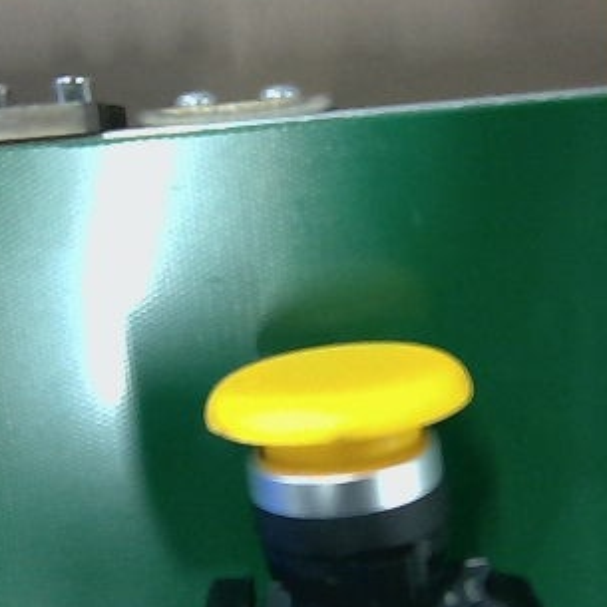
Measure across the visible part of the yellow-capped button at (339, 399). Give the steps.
Actual span ≈ 4.2 cm
Endpoints: (205, 419), (473, 381)
Span in the image = sqrt((473 - 205)^2 + (419 - 381)^2) = 271 px
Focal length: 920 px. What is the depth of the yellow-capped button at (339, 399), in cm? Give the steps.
Distance = focal length * actual span / span in the image = 920 * 4.2 / 271 = 14.3 cm
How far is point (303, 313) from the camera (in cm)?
16.2
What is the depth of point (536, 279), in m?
0.161
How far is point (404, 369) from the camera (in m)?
0.144
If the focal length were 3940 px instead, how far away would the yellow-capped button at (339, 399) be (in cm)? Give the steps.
Distance = focal length * actual span / span in the image = 3940 * 4.2 / 271 = 61.1 cm
